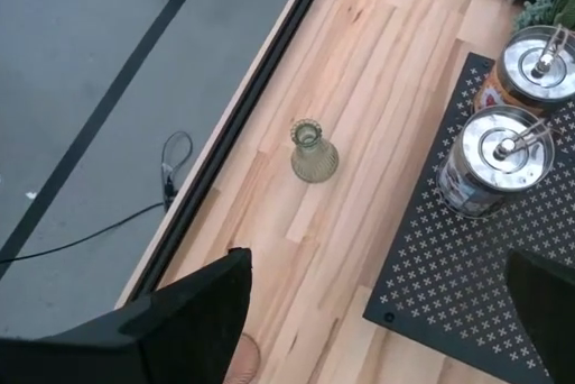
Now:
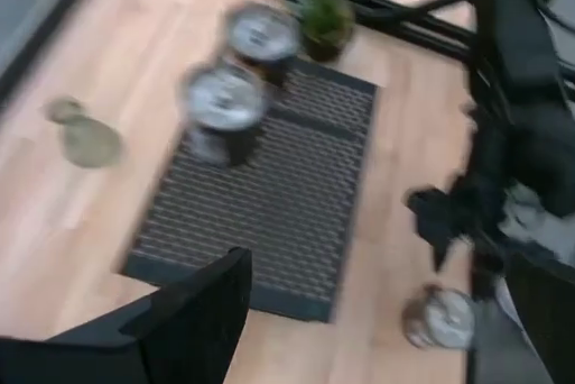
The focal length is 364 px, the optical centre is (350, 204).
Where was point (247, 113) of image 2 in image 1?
[529, 170]
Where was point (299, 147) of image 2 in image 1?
[554, 193]
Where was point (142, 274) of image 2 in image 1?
[388, 323]
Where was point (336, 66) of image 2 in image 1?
hidden
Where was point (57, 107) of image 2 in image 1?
[300, 131]
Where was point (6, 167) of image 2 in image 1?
[248, 178]
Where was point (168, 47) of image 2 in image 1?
[384, 58]
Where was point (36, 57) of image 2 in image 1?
[272, 73]
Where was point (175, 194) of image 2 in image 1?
[418, 238]
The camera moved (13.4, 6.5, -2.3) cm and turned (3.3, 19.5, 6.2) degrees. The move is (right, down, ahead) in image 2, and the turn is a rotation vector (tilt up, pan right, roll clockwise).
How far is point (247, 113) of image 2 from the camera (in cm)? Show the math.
Same point in image 1: (529, 170)
Lens distortion: small
Corrected for the turn = (529, 170) rotated by (-3.3, -19.5, -6.2) degrees = (389, 183)
Parallax in x = 389 - 247 = 142 px
Pixels from centre = 389 - 350 = 39 px
Depth = (focal length * move right - pixels from centre * move ahead) / parallax = (364 * 13.4 - 39 * (-2.3)) / 142 = (4877.6 - (-89.7)) / 142 = 4967.3 / 142 = 35.0 cm
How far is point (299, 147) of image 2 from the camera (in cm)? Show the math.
Same point in image 1: (554, 193)
Lens distortion: small
Corrected for the turn = (554, 193) rotated by (-3.3, -19.5, -6.2) degrees = (412, 201)
Parallax in x = 412 - 299 = 113 px
Pixels from centre = 412 - 350 = 62 px
Depth = (focal length * move right - pixels from centre * move ahead) / parallax = (364 * 13.4 - 62 * (-2.3)) / 113 = (4877.6 - (-142.6)) / 113 = 5020.2 / 113 = 44.4 cm
